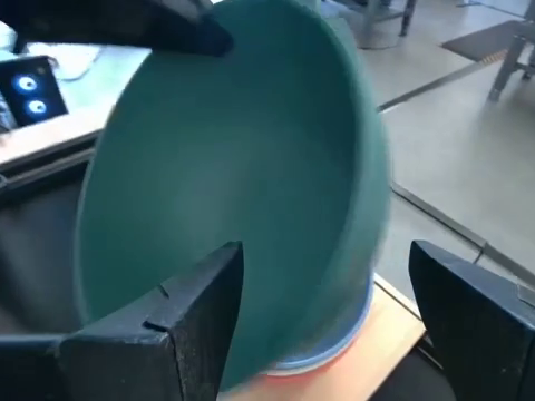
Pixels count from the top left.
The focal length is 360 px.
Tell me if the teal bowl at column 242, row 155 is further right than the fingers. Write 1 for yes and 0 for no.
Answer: 0
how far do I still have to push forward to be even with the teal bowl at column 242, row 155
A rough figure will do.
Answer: 3 inches.
